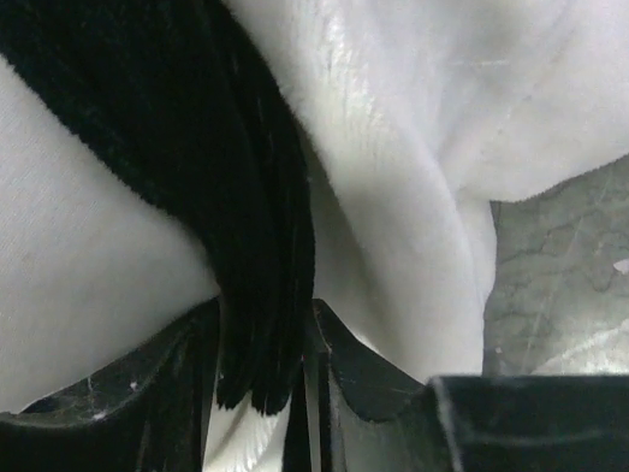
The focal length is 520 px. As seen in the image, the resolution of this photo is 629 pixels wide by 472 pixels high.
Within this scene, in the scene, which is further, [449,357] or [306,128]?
[449,357]

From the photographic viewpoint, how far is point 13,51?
0.078 m

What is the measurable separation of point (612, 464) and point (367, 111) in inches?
2.78

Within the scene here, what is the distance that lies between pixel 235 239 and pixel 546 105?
73 mm

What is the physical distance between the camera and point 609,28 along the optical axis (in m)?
0.105

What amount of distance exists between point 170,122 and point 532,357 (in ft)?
0.448

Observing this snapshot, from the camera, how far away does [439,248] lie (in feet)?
0.376

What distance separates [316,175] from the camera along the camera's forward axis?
0.116 meters

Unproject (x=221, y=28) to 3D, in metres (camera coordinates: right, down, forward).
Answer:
(-0.016, -0.036, 0.090)

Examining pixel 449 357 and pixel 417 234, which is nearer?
pixel 417 234

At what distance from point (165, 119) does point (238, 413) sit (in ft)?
0.343

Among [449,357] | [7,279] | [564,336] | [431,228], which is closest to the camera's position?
[7,279]

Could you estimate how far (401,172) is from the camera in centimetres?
10.1

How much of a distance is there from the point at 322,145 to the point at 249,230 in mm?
27

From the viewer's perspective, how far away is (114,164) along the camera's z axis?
3.65 inches

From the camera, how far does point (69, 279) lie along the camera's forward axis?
0.096 m

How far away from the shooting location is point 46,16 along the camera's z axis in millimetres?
76

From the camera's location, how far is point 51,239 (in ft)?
0.298

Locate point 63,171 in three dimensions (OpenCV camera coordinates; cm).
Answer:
(-4.4, -1.1, 8.8)

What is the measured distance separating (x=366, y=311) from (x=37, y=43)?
94 millimetres

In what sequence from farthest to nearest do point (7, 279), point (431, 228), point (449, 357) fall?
1. point (449, 357)
2. point (431, 228)
3. point (7, 279)

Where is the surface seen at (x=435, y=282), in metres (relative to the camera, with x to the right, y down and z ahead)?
(0.027, 0.011, 0.120)
